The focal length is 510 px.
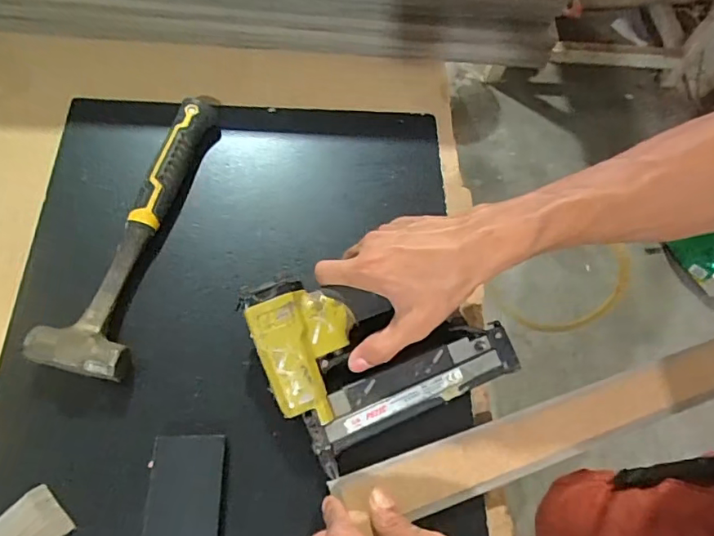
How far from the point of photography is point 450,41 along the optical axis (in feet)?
1.844

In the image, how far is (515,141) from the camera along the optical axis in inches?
67.52

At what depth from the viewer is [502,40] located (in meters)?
0.568

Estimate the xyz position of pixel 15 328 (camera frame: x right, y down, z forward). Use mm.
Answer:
(-281, 50, 420)

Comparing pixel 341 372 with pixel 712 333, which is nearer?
pixel 341 372

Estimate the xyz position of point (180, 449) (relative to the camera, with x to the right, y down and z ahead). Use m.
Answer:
(-0.130, 0.134, 0.376)

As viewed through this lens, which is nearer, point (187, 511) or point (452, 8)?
point (187, 511)

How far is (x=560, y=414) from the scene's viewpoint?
1.357 feet

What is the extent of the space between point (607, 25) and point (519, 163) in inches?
29.75

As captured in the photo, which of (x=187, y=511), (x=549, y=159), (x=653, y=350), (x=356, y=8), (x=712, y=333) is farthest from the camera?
(x=549, y=159)

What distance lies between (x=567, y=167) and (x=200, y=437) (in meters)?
1.722

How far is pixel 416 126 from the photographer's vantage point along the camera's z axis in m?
0.551

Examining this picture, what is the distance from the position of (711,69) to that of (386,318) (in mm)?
1969

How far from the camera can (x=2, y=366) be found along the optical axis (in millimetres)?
401

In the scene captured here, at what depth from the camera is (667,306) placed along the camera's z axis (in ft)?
4.835

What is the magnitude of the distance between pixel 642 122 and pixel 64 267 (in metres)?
2.071

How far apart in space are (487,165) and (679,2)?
1054mm

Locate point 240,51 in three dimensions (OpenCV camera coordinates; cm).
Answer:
(-13.0, -24.2, 57.0)

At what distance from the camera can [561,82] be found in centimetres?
176.7

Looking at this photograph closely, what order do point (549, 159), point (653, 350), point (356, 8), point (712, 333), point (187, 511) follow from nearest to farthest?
point (187, 511) → point (356, 8) → point (653, 350) → point (712, 333) → point (549, 159)

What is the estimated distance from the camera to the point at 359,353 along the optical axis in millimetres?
388

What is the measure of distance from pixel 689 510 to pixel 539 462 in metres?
0.212

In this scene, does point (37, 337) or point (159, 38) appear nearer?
point (37, 337)
